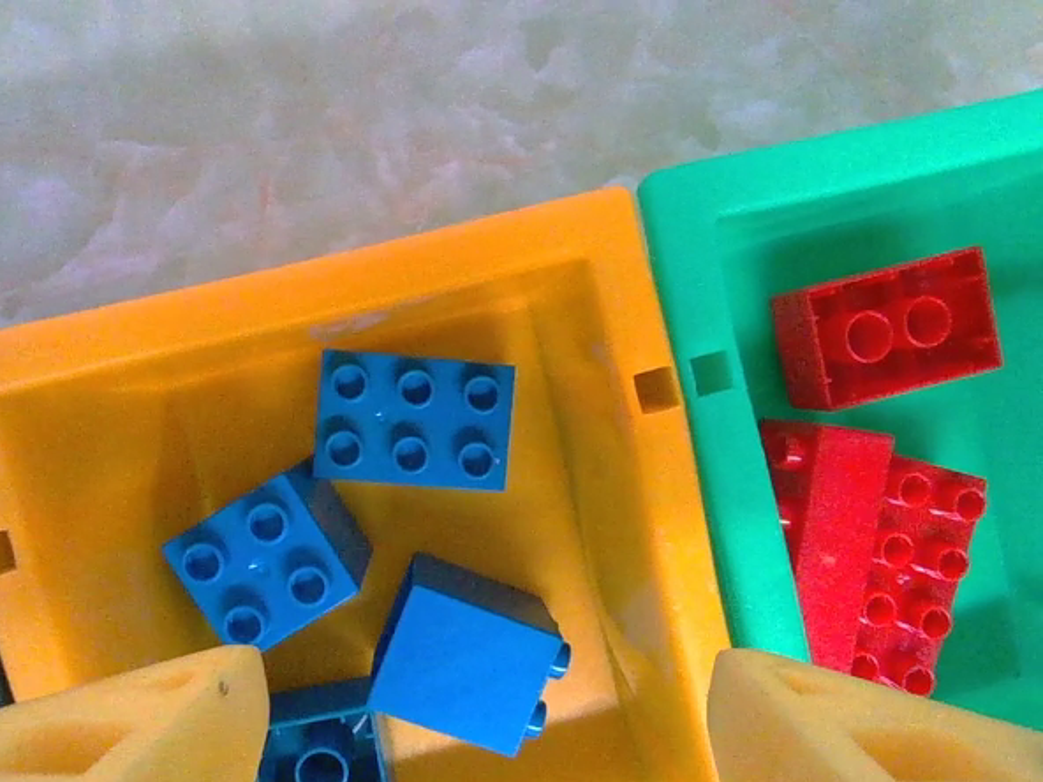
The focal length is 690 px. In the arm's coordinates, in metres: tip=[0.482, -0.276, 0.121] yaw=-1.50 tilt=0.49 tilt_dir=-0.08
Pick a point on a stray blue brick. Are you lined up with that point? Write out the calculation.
Stray blue brick: at (281, 555)
Going straight down, the gripper lands at: (462, 519)
Gap right in the picture ≈ -0.041 m
Gap up in the picture ≈ -0.001 m
Picture right, in the arm's axes = (cos(yaw), sin(yaw)) = (cos(-1.50), sin(-1.50)) = (0.071, -0.997)
Picture up, in the arm's axes = (-sin(yaw), cos(yaw)) = (0.997, 0.071)
Move = gap right * picture right + gap up * picture up = -0.041 * (0.071, -0.997) + (-0.001) * (0.997, 0.071) = (-0.004, 0.041) m
New position = tip + move = (0.482, -0.276) + (-0.004, 0.041) = (0.478, -0.235) m
Length of the move = sqrt((-0.004)^2 + 0.041^2) = 0.041 m
Lined up (within 0.02 m)? 0.041 >= 0.02, so no
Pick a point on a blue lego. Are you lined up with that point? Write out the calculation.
Blue lego: at (469, 647)
Going straight down, the gripper lands at: (462, 519)
Gap right in the picture ≈ 0.001 m
Gap up in the picture ≈ -0.025 m
Picture right, in the arm's axes = (cos(yaw), sin(yaw)) = (cos(-1.50), sin(-1.50)) = (0.071, -0.997)
Picture up, in the arm's axes = (-sin(yaw), cos(yaw)) = (0.997, 0.071)
Move = gap right * picture right + gap up * picture up = 0.001 * (0.071, -0.997) + (-0.025) * (0.997, 0.071) = (-0.025, -0.003) m
New position = tip + move = (0.482, -0.276) + (-0.025, -0.003) = (0.457, -0.279) m
Length of the move = sqrt((-0.025)^2 + (-0.003)^2) = 0.025 m
Lined up (within 0.02 m)? 0.025 >= 0.02, so no
